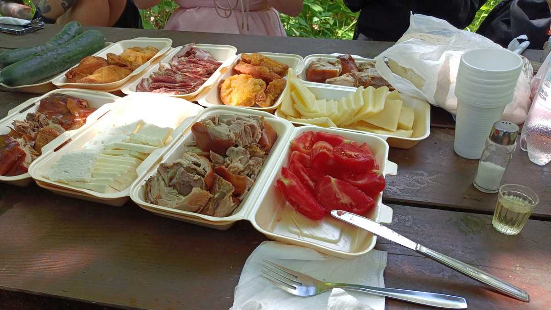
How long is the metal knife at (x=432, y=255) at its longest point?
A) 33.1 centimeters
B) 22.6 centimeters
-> B
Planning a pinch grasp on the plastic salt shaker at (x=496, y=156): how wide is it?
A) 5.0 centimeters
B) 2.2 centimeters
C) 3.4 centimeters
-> C
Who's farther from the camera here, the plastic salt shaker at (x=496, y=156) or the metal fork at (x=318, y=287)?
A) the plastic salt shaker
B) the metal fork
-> A
